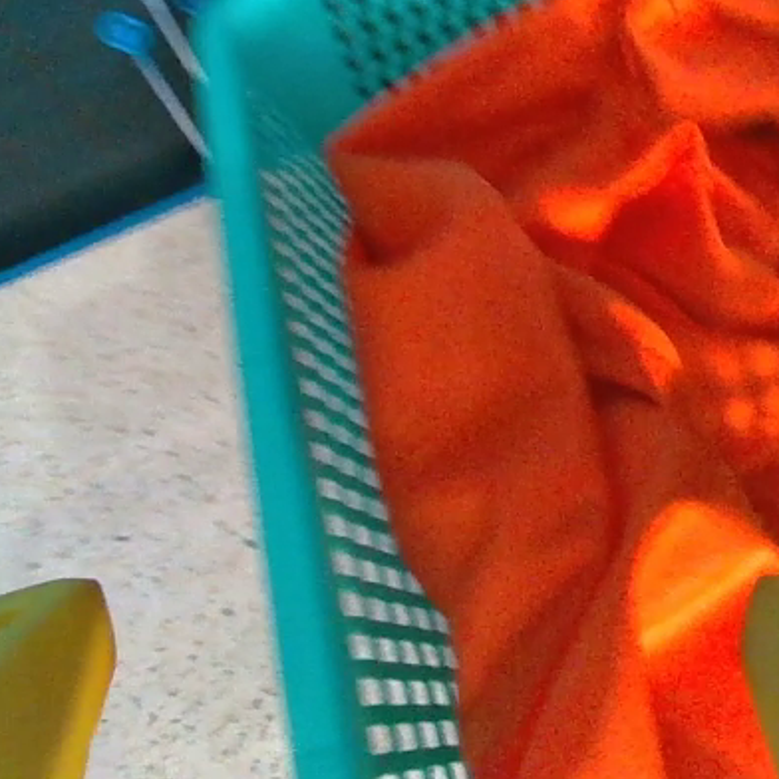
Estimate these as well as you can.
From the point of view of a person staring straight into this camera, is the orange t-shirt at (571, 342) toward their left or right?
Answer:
left
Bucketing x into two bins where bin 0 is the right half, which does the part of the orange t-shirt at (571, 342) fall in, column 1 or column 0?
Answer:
column 0
